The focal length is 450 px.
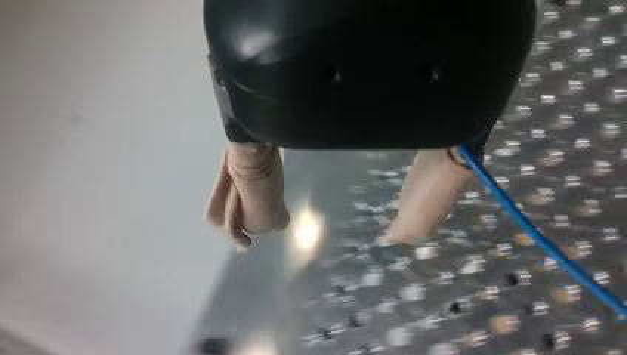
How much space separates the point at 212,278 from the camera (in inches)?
9.01

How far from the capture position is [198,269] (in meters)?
0.23

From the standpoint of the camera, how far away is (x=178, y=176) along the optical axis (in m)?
0.26

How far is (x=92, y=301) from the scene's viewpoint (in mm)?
240

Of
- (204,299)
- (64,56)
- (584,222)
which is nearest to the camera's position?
(584,222)

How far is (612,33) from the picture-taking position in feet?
0.76

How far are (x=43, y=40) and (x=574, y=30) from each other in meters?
0.34

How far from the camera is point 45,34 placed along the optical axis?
32.4 centimetres

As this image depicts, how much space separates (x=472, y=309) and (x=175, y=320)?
5.60 inches

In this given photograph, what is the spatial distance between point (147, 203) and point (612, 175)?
0.24m

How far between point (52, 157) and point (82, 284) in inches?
3.51

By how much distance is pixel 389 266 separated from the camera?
212 mm

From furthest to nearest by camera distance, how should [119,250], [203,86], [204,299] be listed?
[203,86], [119,250], [204,299]

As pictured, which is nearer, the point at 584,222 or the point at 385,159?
the point at 584,222

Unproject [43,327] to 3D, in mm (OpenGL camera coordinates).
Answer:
(-147, -73, -241)

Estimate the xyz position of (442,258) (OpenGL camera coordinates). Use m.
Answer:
(0.058, -0.031, -0.208)

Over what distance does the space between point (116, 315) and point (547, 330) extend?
20.6 centimetres

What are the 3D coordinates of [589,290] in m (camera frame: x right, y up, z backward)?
(0.115, -0.042, -0.192)

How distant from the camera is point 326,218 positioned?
227 mm

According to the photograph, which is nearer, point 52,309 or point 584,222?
point 584,222

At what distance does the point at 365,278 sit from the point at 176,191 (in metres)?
0.12

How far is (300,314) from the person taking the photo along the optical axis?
0.21 m

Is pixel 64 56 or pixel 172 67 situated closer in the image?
pixel 172 67
